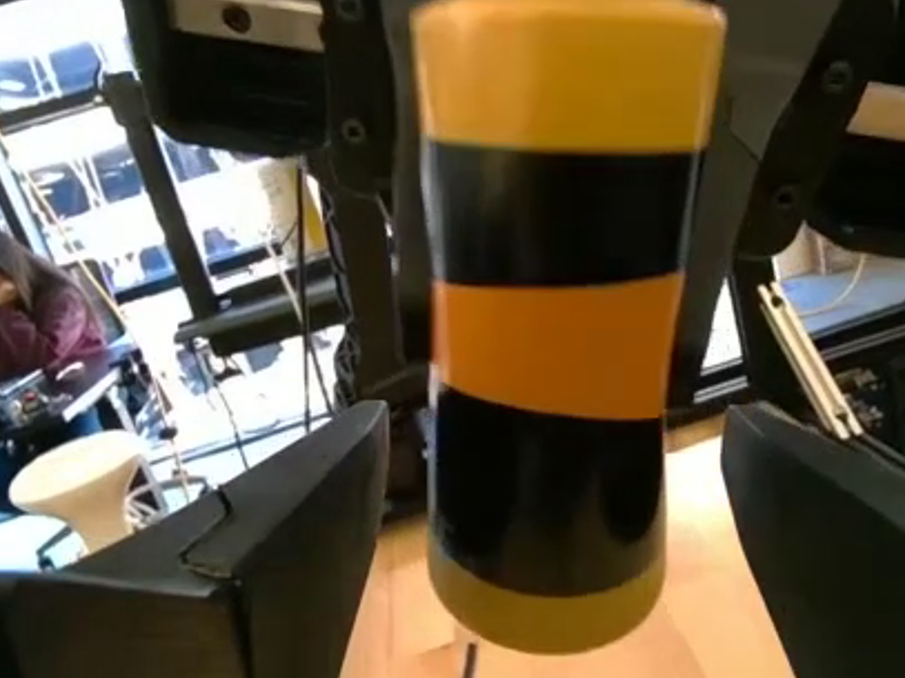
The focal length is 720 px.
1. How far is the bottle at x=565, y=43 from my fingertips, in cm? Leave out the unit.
6.2
